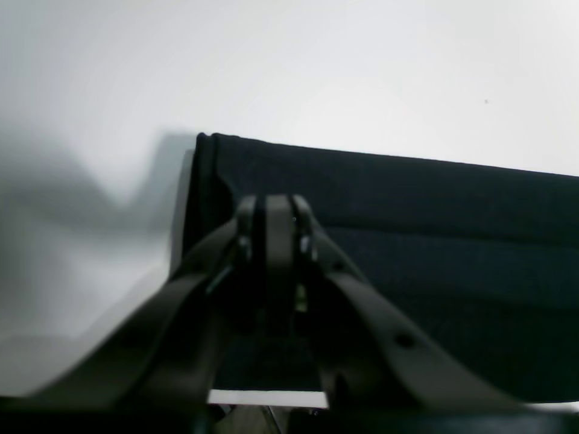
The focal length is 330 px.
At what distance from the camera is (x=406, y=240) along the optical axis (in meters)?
0.228

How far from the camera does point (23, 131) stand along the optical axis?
212 mm

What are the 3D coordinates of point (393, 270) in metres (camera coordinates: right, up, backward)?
(0.069, -0.036, -0.223)

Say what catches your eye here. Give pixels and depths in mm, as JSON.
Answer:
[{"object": "T-shirt", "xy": [449, 253], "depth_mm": 232}]

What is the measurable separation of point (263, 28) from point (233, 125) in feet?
0.250

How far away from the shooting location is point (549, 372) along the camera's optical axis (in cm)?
23.2

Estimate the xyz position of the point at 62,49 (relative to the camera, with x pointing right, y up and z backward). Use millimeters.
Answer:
(-159, 117, -219)

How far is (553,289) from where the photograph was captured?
23.9cm

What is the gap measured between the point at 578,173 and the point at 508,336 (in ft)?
0.480

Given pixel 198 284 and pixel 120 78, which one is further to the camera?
pixel 120 78

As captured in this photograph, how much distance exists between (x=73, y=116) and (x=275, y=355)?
0.687 feet

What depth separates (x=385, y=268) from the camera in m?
0.222

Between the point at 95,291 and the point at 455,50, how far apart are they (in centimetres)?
31.5

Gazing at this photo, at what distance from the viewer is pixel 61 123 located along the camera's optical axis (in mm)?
216

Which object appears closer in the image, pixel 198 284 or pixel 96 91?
pixel 198 284

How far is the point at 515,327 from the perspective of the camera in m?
0.231

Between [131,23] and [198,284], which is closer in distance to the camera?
[198,284]

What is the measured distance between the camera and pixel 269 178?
219 mm
